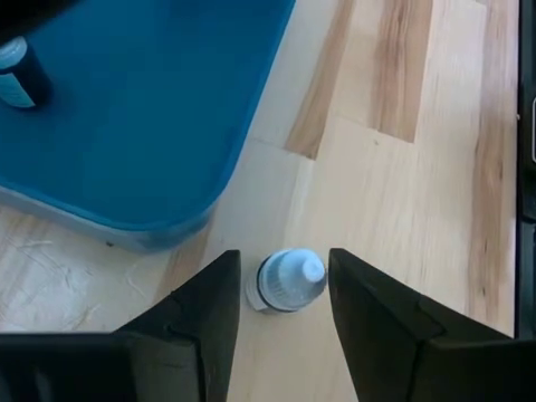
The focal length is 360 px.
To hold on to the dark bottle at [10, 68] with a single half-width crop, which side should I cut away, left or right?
right
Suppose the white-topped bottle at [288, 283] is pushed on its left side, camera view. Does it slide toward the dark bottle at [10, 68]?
no
